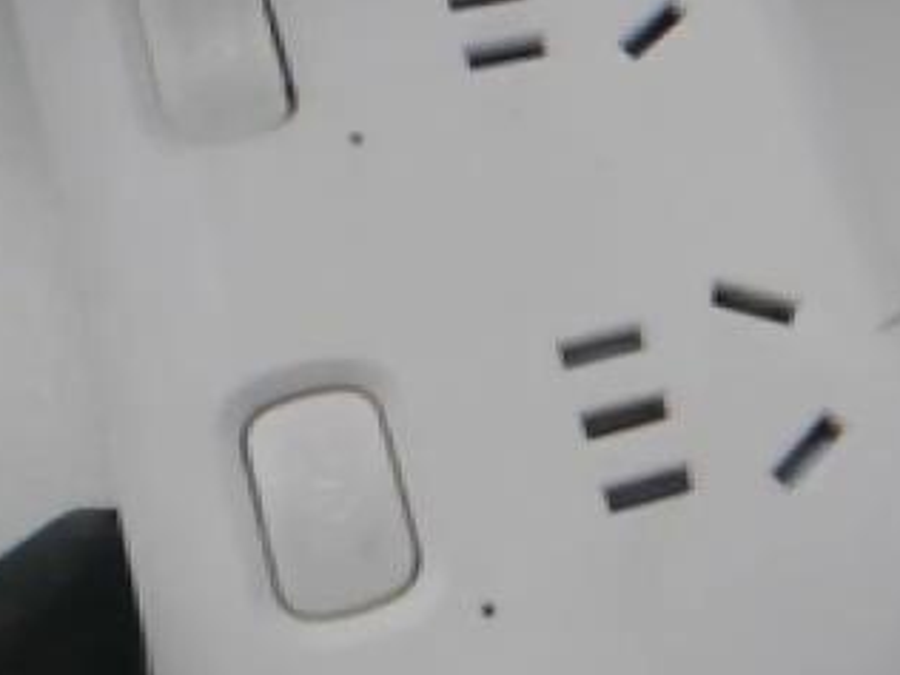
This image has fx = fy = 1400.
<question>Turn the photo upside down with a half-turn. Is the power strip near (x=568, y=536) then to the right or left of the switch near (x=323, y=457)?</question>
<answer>left</answer>
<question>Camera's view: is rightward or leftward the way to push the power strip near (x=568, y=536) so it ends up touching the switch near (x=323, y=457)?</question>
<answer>leftward</answer>
